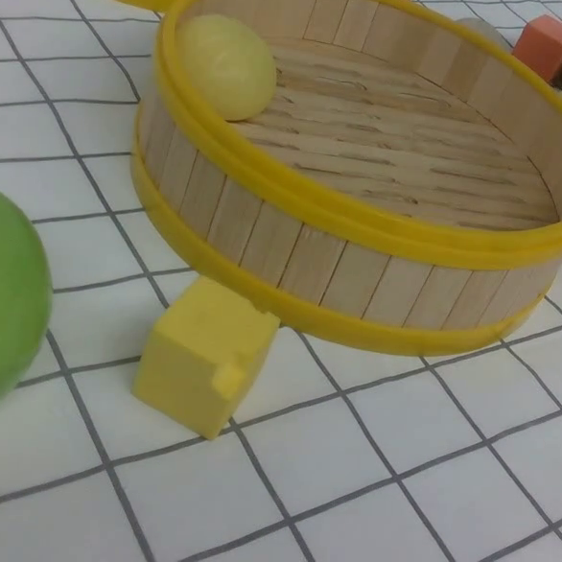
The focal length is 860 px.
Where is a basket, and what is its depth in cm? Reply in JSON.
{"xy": [344, 222], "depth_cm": 31.7}
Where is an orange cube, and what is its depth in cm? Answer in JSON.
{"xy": [549, 40], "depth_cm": 61.6}
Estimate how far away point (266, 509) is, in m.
0.285
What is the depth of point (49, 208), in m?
0.359
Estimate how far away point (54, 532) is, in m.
0.256
